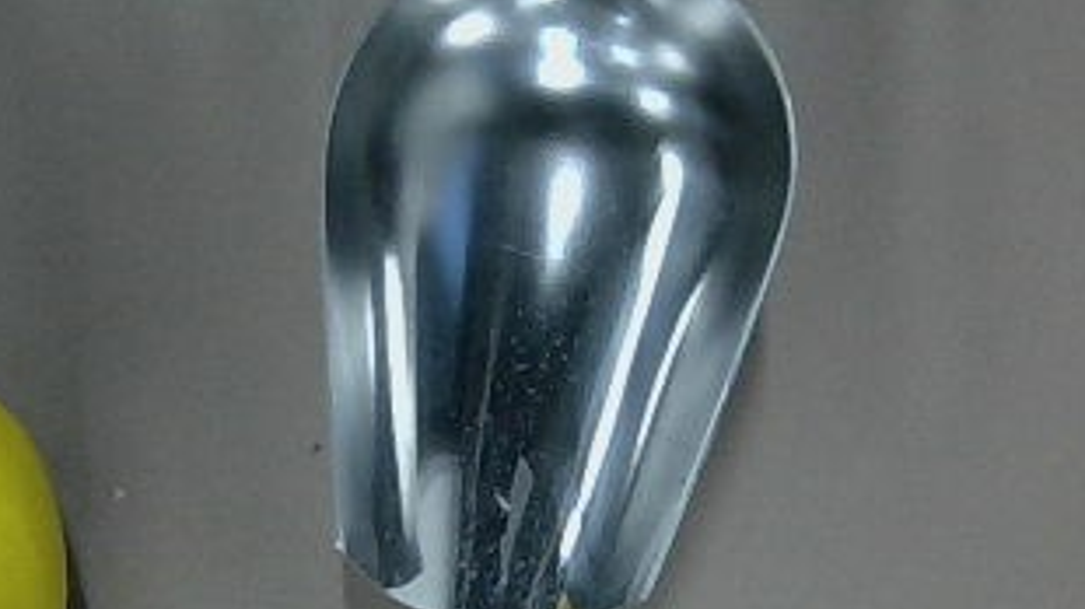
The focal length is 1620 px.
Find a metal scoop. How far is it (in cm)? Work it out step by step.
Location: (561, 113)
Endpoints: (330, 155), (792, 155)
Size in the image = 792 - 330 = 462 px
Real size ~ 9.6 cm
Distance = focal length * real size / size in the image = 1620 * 9.6 / 462 = 33.7 cm
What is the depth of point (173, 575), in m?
0.37
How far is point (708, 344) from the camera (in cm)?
34.9
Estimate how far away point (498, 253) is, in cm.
34.4
